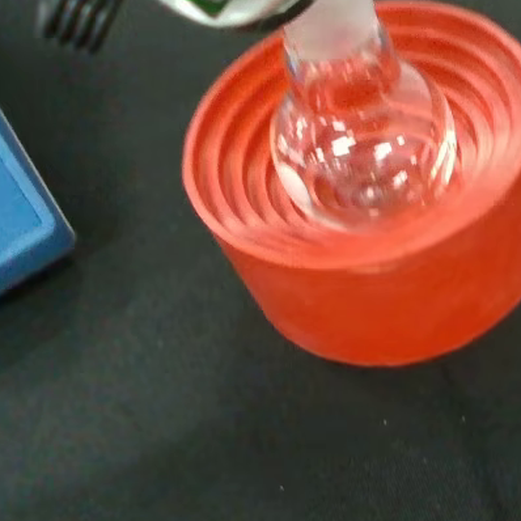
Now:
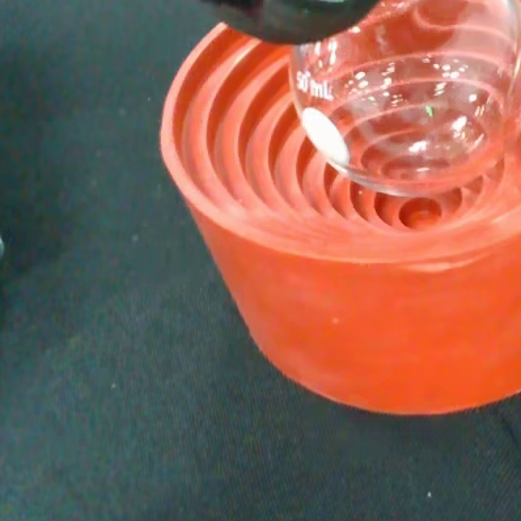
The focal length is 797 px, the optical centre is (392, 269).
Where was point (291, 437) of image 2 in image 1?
[288, 381]
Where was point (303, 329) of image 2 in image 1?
[289, 304]
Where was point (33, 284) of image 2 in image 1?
[97, 264]
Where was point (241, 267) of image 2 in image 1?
[243, 262]
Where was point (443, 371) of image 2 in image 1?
[392, 333]
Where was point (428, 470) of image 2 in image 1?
[385, 404]
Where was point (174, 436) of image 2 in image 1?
[204, 380]
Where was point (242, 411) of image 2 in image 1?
[253, 361]
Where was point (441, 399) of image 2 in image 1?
[395, 353]
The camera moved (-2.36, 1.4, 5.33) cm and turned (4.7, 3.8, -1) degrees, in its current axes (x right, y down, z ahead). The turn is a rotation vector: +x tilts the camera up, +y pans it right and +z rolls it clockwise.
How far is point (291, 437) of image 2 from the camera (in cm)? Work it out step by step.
Same point in image 1: (288, 381)
Lens distortion: small
Without the rotation = (288, 381) rotated by (-4.7, -3.8, 1) degrees = (229, 448)
Disparity in x = 229 - 291 = -62 px
Pixels from centre = 229 - 392 = -163 px
Depth = (focal length * move right - pixels from centre * move ahead) / disparity = (797 * (-2.36) - (-163) * 5.33) / (-62) = (-1880.92 - (-868.79)) / (-62) = -1012.13 / (-62) = 16.3 cm
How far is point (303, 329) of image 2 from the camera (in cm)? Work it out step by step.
Same point in image 1: (289, 304)
Lens distortion: small
Without the rotation = (289, 304) rotated by (-4.7, -3.8, 1) degrees = (233, 368)
Disparity in x = 233 - 303 = -70 px
Pixels from centre = 233 - 392 = -159 px
Depth = (focal length * move right - pixels from centre * move ahead) / disparity = (797 * (-2.36) - (-159) * 5.33) / (-70) = (-1880.92 - (-847.47)) / (-70) = -1033.45 / (-70) = 14.8 cm
